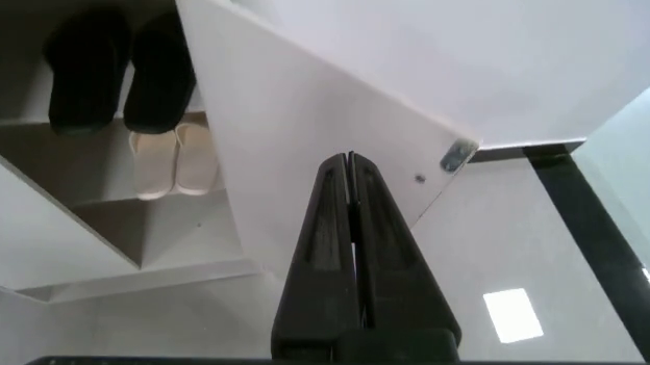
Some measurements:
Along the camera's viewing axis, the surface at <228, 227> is 86.2 centimetres out.
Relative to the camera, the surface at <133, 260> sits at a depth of 81.1 centimetres.
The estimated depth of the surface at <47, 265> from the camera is 70.3 centimetres.
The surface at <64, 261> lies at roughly 70.5 centimetres from the camera.
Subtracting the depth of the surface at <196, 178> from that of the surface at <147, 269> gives 13.9 centimetres.
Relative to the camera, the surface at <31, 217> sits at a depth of 53.5 centimetres.
